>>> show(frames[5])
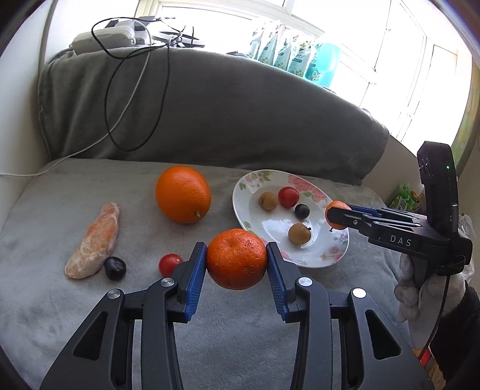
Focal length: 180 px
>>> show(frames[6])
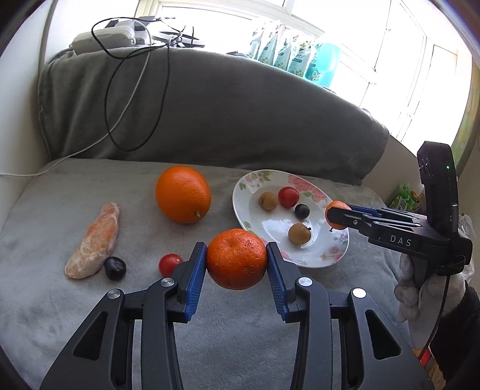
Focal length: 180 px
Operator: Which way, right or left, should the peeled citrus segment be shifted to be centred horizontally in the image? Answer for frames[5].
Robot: right
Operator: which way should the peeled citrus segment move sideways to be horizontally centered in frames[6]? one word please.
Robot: right
